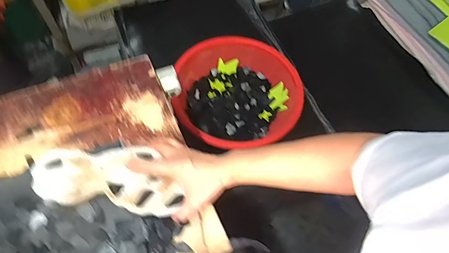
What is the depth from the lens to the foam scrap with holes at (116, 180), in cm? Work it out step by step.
Opposite edges: (29, 169), (182, 189)
True size parallel to the image plane ≈ 23.9 cm
Size in pixels = sqrt((182 - 29)^2 + (189 - 169)^2) = 154 px
Focal length ≈ 330 px
Depth = focal length * true size / size in pixels = 330 * 23.9 / 154 = 51.2 cm
